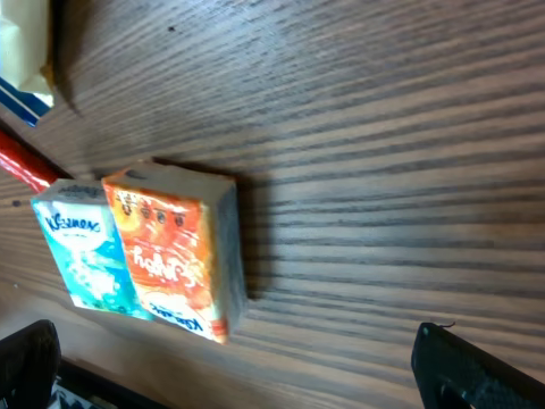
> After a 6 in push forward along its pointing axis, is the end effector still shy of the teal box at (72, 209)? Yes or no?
no
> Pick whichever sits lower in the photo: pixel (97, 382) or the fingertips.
pixel (97, 382)
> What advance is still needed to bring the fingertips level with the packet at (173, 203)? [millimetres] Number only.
46
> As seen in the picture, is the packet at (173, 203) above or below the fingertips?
above
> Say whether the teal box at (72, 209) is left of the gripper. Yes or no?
yes
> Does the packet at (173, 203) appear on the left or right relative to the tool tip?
left
